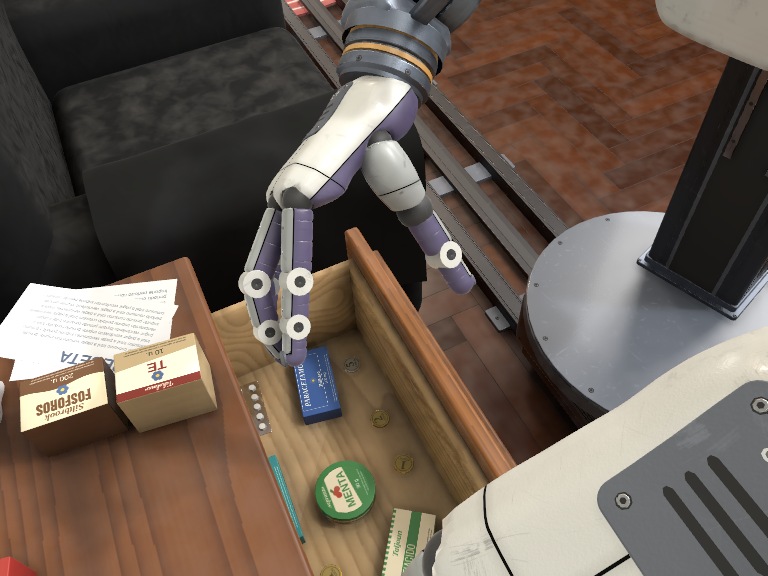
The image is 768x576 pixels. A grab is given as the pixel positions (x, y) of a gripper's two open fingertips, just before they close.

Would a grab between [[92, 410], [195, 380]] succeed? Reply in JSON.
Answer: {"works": false, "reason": "finger_hits_object"}

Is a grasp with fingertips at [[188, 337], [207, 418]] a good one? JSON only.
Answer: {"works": true}

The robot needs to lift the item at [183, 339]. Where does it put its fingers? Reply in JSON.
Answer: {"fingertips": [[117, 410], [219, 378]]}

